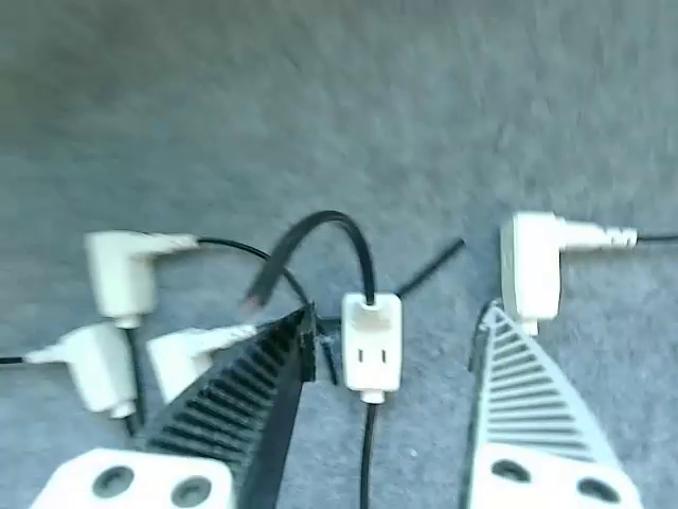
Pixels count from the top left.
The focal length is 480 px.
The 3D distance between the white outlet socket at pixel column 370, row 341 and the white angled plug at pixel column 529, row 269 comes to 8.3 centimetres.
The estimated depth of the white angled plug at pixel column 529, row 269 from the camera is 22.2 centimetres.
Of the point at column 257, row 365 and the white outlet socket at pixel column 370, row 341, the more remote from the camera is the white outlet socket at pixel column 370, row 341.
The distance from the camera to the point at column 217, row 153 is 28.7 centimetres.
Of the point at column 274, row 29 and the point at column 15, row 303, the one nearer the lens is the point at column 274, row 29.
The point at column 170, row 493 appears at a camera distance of 6.9 centimetres.
